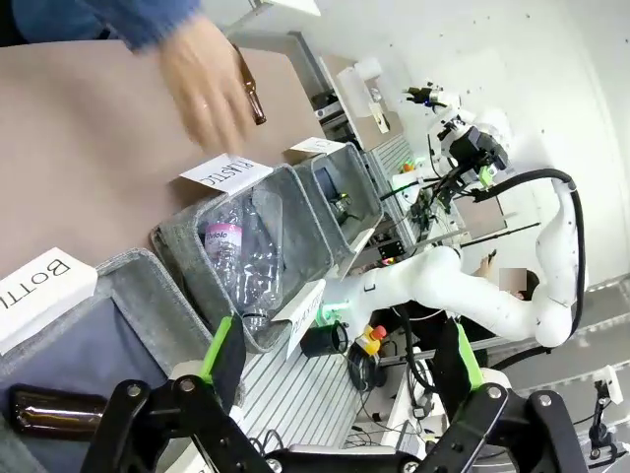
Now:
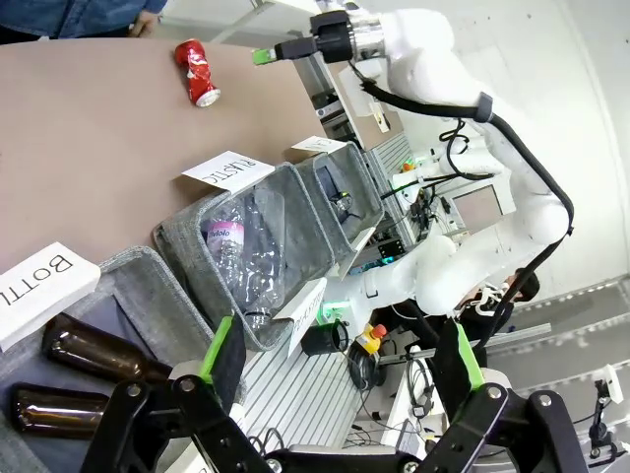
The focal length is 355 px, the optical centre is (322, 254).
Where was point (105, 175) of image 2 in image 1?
[103, 178]
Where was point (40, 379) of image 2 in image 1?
[39, 381]
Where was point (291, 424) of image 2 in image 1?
[291, 425]
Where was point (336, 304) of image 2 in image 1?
[335, 306]
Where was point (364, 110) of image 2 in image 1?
[364, 111]
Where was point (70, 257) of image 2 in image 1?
[68, 261]
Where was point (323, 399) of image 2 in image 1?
[323, 400]
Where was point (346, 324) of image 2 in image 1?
[345, 326]
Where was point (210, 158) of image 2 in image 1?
[207, 160]
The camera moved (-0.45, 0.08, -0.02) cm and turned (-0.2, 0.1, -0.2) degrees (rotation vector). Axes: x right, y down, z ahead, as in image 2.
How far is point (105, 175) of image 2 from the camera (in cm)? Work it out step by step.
Match in image 1: (103, 178)
Lens distortion: too large to triangulate
Depth by eye ≈ 40.5 cm
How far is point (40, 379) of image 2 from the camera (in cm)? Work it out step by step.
Match in image 1: (39, 381)
Lens distortion: too large to triangulate
Depth by eye ≈ 28.3 cm
